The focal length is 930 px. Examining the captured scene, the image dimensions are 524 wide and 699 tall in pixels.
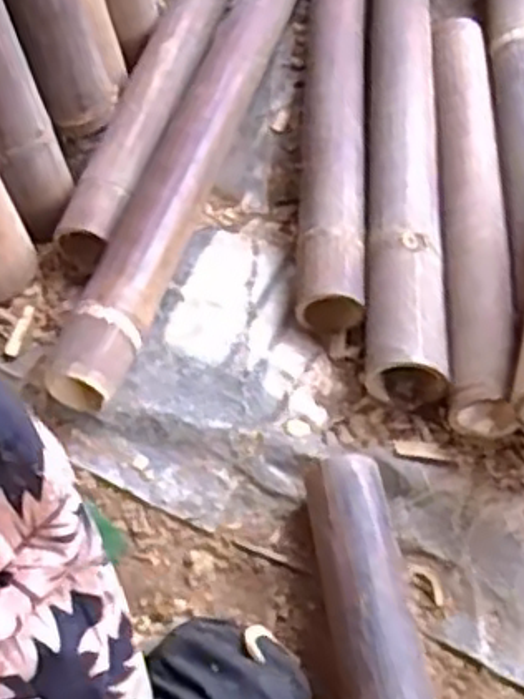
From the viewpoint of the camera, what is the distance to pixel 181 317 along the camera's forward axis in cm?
83.7

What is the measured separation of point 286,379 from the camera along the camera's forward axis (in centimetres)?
79.2

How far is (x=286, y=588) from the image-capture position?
72.0cm

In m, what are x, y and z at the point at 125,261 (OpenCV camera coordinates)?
(-0.119, -0.078, 0.802)

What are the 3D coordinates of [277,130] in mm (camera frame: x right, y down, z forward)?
(17, -236, 976)

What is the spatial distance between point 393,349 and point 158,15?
1.688 ft

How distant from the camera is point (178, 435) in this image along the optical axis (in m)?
0.777

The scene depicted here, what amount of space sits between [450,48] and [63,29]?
41.0 centimetres

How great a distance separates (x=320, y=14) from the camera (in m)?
1.004

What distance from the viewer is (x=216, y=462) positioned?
763 millimetres

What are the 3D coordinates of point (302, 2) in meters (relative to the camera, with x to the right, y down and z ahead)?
(0.048, -0.413, 1.070)

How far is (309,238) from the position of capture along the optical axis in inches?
32.37

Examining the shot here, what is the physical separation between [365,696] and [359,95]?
0.569 metres

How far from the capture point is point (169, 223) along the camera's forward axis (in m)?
0.847

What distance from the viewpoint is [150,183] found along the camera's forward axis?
2.833 feet
